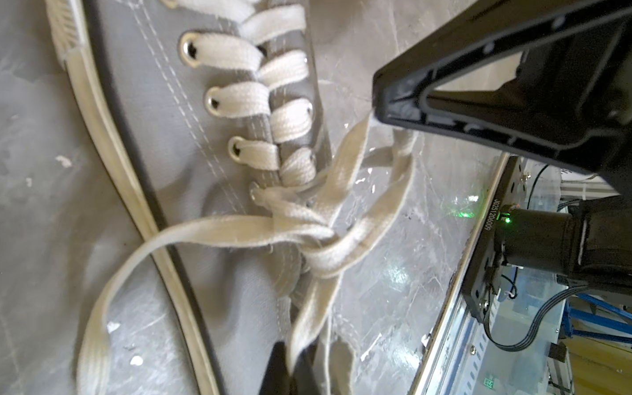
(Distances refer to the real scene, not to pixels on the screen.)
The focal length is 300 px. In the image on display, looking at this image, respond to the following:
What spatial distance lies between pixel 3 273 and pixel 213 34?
0.315 feet

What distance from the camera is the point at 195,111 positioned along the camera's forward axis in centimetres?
9.5

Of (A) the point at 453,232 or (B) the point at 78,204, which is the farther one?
(A) the point at 453,232

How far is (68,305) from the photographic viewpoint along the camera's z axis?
0.096m

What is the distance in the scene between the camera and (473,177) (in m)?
0.347

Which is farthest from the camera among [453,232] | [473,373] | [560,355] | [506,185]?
[560,355]

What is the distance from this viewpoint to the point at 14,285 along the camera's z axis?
85 millimetres

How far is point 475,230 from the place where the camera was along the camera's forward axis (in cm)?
36.0

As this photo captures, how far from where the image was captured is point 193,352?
0.372ft

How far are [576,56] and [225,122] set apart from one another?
0.113m

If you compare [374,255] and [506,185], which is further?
[506,185]

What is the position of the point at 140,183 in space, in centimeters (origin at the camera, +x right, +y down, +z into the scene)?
(-5.6, -0.4, 8.9)

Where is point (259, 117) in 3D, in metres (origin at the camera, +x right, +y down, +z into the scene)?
(-0.019, -0.025, 0.095)

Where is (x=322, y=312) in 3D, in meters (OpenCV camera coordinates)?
(0.001, 0.033, 0.093)

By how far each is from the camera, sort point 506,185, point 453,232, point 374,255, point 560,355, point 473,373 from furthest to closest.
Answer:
point 560,355 → point 506,185 → point 473,373 → point 453,232 → point 374,255

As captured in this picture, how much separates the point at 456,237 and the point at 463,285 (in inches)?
2.05

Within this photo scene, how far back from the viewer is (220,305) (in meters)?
0.107

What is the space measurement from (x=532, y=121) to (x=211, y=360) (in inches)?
5.59

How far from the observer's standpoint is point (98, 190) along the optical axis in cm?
10.0

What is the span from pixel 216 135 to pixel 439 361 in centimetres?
31.2

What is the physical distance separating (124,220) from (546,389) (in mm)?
914

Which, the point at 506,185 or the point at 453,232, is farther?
the point at 506,185

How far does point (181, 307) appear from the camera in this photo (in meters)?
0.107
